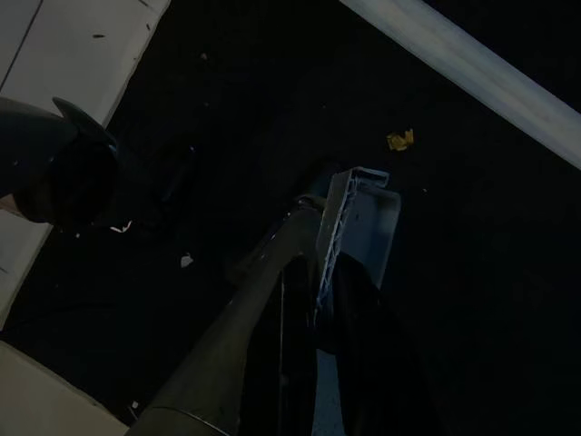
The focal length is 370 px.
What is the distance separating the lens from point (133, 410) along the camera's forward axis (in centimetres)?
73.5

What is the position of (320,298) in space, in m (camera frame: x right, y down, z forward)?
(0.007, 0.022, 0.090)

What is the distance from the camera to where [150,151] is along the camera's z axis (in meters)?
0.63

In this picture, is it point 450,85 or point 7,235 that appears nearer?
point 450,85

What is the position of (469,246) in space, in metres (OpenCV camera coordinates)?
(0.301, 0.064, 0.624)

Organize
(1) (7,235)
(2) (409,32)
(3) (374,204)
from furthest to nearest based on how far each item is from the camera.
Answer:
(1) (7,235) → (2) (409,32) → (3) (374,204)

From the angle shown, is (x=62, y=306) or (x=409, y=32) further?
(x=62, y=306)

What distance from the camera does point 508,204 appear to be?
0.61m

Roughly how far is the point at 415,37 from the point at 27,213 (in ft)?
1.86

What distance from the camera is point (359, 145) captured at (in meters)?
0.62

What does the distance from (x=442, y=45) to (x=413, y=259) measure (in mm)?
347

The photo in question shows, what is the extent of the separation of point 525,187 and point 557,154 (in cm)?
7.2

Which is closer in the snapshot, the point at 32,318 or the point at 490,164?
the point at 490,164

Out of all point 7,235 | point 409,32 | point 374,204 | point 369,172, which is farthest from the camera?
point 7,235

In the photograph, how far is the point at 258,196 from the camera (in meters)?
0.63

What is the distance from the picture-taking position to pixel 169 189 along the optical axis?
619mm

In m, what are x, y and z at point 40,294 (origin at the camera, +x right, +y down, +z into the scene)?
(-0.493, 0.168, 0.710)

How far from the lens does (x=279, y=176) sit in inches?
24.62

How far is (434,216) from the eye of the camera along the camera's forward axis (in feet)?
2.04

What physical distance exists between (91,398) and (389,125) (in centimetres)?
78.9

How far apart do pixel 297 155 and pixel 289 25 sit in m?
0.21

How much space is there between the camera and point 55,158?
0.27m

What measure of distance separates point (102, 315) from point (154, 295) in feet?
0.39
